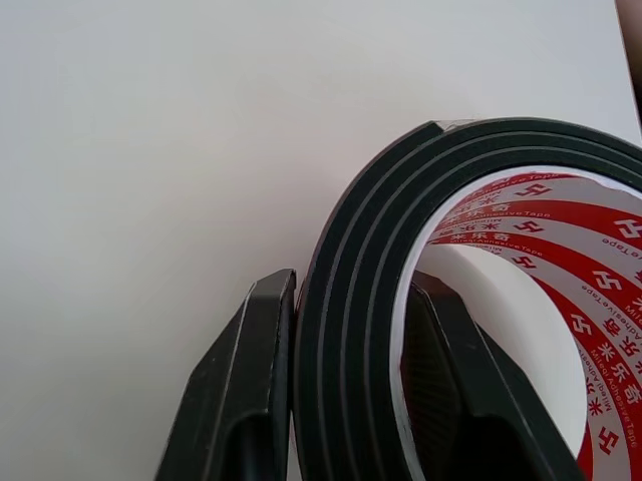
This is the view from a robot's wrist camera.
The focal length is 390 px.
- depth reading for the spot at pixel <286, 299>: 7.4 cm.
- the spot at pixel <235, 334> distance from lens: 6.4 cm.
- the spot at pixel <324, 364> z-depth: 6.4 cm.
- farther item, the spot at pixel <577, 262> vs the spot at pixel <353, 243>: The spot at pixel <577, 262>.
- depth reading for the spot at pixel <579, 262>: 10.5 cm.
